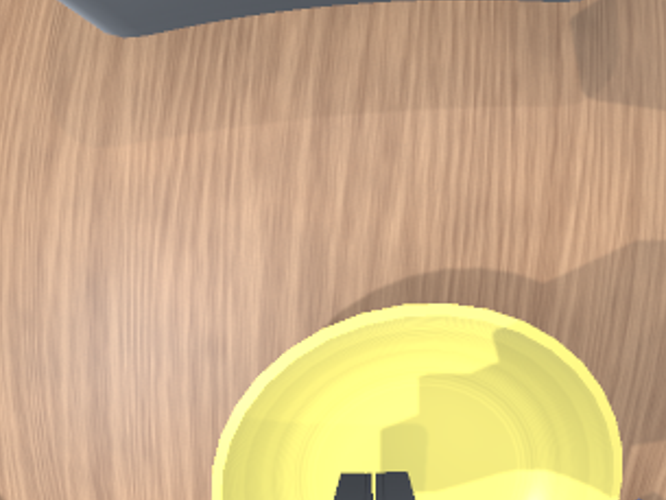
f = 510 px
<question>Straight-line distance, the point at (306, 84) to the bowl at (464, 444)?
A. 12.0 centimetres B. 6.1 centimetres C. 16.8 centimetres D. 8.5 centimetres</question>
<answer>A</answer>
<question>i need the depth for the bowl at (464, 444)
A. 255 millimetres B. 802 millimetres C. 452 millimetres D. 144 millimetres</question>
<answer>D</answer>
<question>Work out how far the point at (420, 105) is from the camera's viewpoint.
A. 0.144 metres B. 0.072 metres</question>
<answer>A</answer>
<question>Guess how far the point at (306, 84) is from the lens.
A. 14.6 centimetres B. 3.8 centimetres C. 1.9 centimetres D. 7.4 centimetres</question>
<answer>A</answer>
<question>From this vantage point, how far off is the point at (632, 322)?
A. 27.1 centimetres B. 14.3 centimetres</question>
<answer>B</answer>
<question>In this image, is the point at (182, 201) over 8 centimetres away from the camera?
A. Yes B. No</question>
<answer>A</answer>
